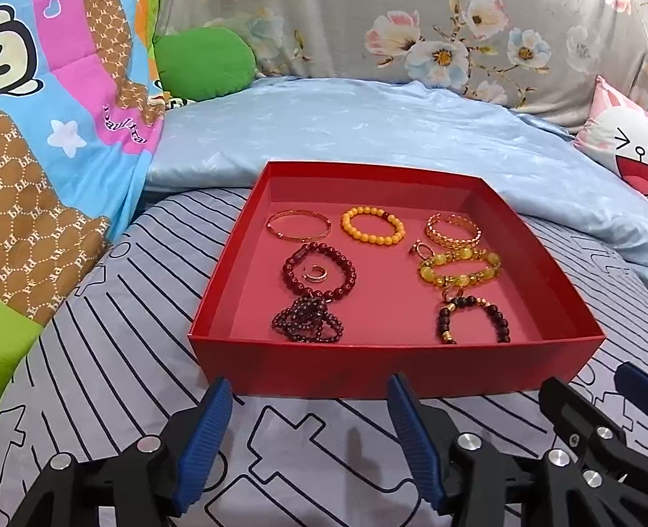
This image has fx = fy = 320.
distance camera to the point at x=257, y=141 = 420 millimetres
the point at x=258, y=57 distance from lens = 922 millimetres
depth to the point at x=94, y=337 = 188 millimetres
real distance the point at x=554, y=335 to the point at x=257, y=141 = 410 millimetres
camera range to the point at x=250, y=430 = 151 millimetres
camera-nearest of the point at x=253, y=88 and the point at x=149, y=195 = the point at x=149, y=195
